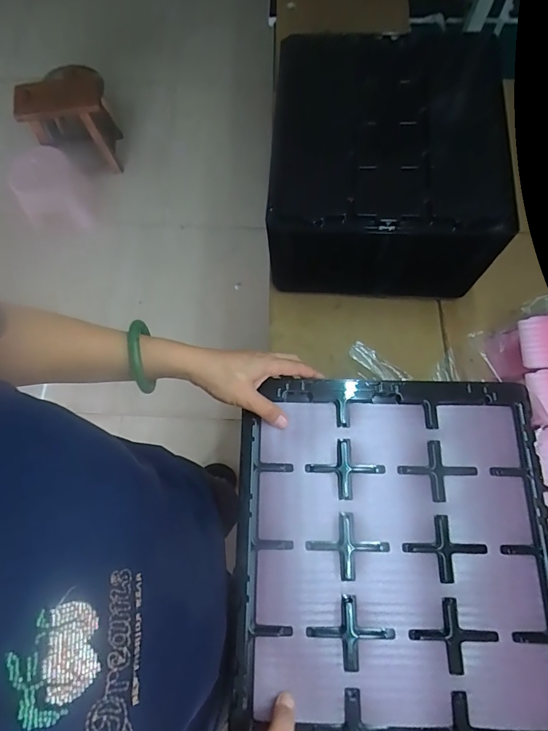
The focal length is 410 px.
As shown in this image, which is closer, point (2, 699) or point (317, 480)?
point (2, 699)

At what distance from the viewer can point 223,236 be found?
5.084ft

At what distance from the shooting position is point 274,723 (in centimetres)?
37.3

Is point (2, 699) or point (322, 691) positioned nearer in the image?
point (2, 699)

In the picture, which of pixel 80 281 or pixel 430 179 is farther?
pixel 80 281

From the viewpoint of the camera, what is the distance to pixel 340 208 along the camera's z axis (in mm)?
560

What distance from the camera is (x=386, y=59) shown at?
24.37 inches

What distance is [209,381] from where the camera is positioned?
43.8 centimetres

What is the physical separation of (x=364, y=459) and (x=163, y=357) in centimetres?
24.9

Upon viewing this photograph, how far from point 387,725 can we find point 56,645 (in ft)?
1.153

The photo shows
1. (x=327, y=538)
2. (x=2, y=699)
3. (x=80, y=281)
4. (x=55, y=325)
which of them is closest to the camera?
(x=2, y=699)

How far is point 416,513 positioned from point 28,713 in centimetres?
37.4

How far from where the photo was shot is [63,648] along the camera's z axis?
206 mm

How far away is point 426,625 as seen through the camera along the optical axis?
417 mm

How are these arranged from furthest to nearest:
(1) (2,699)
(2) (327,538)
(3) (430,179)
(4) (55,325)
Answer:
(3) (430,179) > (2) (327,538) > (4) (55,325) > (1) (2,699)

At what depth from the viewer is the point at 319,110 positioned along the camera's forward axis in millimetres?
616

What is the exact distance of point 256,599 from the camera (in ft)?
1.398

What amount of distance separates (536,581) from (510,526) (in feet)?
0.181

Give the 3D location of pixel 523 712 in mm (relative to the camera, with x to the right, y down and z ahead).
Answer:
(238, 331, 392)

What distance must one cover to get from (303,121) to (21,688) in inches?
27.03

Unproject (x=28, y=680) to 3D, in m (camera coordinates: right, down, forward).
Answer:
(-0.115, 0.147, 0.192)

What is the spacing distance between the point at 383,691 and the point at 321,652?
6.7 cm

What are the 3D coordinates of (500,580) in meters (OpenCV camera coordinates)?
(0.235, 0.223, 0.427)
